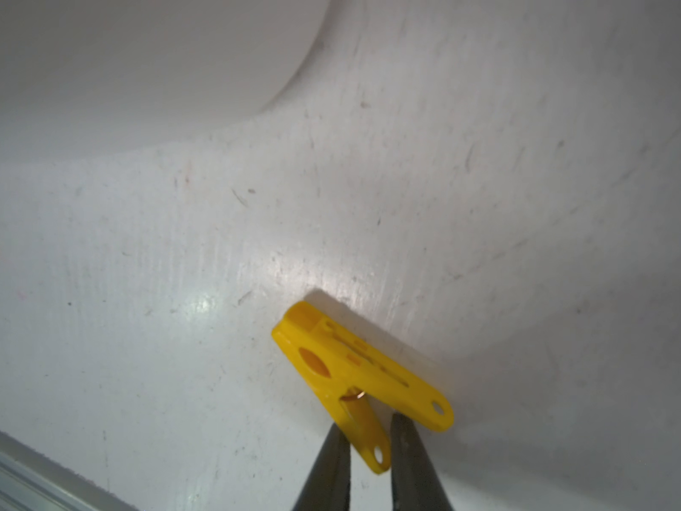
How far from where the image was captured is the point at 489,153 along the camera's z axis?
6.7 centimetres

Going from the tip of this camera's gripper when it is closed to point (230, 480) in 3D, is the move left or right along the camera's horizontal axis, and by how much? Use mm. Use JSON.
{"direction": "left", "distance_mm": 50}

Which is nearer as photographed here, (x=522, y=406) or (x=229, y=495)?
(x=522, y=406)

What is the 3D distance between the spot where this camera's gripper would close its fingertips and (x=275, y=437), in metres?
0.032

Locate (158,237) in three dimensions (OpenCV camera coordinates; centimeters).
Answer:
(-6.0, -0.5, 9.4)

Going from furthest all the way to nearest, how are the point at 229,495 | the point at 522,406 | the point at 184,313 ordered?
1. the point at 229,495
2. the point at 184,313
3. the point at 522,406

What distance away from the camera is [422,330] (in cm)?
8.1

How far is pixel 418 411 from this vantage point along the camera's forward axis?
3.11 inches

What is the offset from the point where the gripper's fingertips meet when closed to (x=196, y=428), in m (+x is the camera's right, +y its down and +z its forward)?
(-0.063, 0.013, 0.021)

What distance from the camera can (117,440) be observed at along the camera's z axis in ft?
0.429

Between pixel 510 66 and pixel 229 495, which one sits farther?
pixel 229 495

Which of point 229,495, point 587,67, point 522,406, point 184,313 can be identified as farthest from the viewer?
point 229,495

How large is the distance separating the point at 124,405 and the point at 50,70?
0.118 metres

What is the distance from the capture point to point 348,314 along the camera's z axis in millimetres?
85

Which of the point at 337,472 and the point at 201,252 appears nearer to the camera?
the point at 337,472

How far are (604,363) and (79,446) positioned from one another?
21.7 cm

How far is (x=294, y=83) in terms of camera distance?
72 millimetres

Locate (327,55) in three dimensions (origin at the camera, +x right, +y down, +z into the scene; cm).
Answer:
(-0.3, -4.4, 6.9)

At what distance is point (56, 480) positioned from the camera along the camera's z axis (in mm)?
152

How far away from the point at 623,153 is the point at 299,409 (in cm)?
10.9

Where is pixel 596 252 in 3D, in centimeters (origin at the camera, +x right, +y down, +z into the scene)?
(5.9, -0.1, 6.7)

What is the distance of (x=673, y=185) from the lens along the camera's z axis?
6.0 cm

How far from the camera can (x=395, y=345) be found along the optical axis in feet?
0.274

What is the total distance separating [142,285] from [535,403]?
130 mm

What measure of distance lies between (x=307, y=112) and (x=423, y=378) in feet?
0.249

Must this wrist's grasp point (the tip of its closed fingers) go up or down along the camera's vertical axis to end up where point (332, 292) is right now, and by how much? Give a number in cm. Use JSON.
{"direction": "up", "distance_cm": 4.2}

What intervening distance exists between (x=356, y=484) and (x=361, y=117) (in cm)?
11.2
